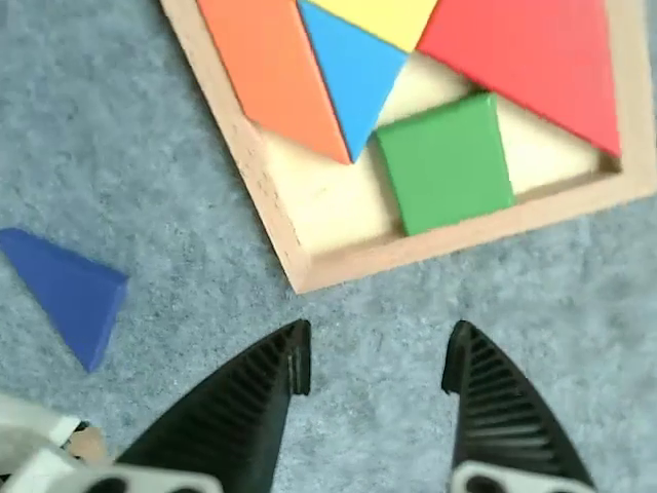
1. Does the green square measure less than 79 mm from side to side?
yes
